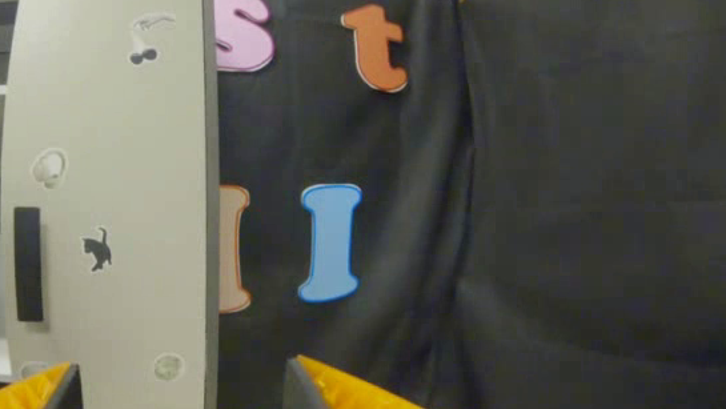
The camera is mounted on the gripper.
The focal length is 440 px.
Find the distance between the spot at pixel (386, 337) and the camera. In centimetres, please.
roughly 113.7 cm

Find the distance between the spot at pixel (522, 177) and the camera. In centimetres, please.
roughly 110.9 cm

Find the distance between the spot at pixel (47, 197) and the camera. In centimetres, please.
roughly 38.7 cm

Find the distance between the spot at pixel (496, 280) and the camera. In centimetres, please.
roughly 114.1 cm

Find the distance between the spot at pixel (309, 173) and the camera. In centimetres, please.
roughly 101.2 cm

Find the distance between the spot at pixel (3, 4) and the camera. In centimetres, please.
roughly 39.1 cm

